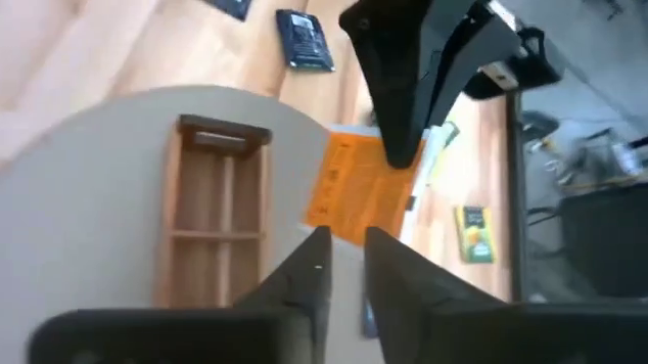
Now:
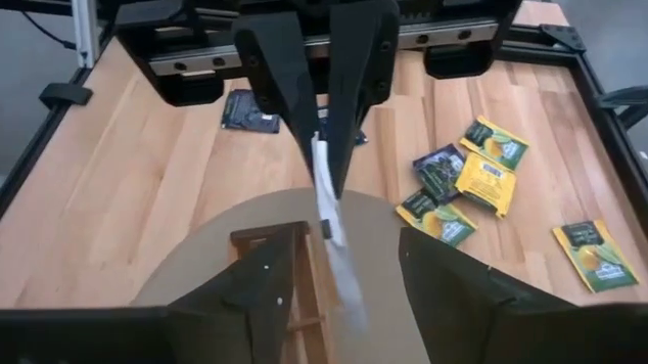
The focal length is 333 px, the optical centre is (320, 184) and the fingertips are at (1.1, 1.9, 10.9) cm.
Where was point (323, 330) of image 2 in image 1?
[261, 249]
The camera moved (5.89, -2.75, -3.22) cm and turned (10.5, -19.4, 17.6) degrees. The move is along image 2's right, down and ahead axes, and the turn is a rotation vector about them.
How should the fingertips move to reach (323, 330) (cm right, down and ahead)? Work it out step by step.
Match in image 1: (261, 249)
Lens distortion: small
With the camera's turn undone = (261, 249) rotated by (-10.5, 19.4, -17.6) degrees = (407, 314)
Parallax in x = 407 − 323 = 84 px
Pixels from centre = 407 − 320 = 87 px
Depth = (focal length × move right − pixels from centre × move ahead) ÷ parallax = (333 × 5.89 − 87 × (-3.22)) ÷ 84 = (1961.37 − (-280.14)) ÷ 84 = 2241.51 ÷ 84 = 26.7 cm
Right of the camera = (x − centre x) × depth ÷ focal length = (323 − 320) × 26.7 ÷ 333 = 0.2 cm
Down from the camera = (y − centre y) × depth ÷ focal length = (330 − 184) × 26.7 ÷ 333 = 11.7 cm
Offset = (right, down, depth) − fingertips = (0.2, 11.7, 26.7) − (1.1, 1.9, 10.9) = (-0.9, 9.8, 15.8) cm
Between the fingers? no
